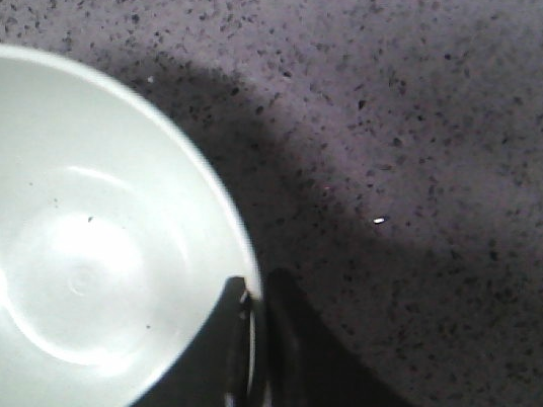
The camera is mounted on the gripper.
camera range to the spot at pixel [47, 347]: 16 centimeters.
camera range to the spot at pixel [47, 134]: 14 centimeters.
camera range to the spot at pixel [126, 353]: 16 centimeters.
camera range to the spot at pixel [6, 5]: 17 centimeters.
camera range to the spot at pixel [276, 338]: 10 centimeters.
